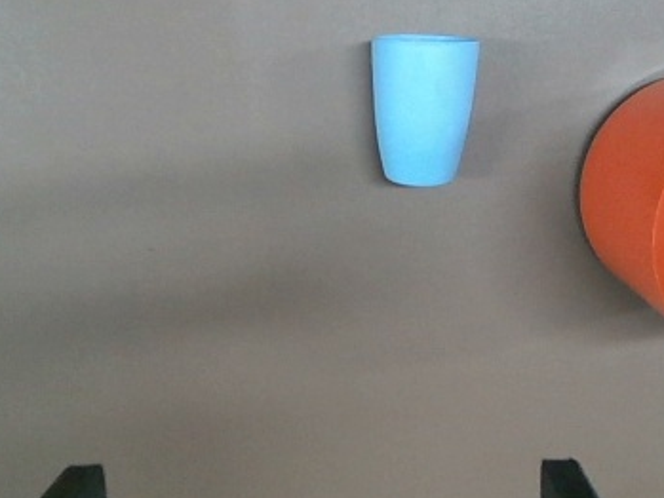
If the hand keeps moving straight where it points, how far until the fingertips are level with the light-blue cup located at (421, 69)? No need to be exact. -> 35 cm.
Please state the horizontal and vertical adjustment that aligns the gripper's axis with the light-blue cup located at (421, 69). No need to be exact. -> 5 cm right, 11 cm up.
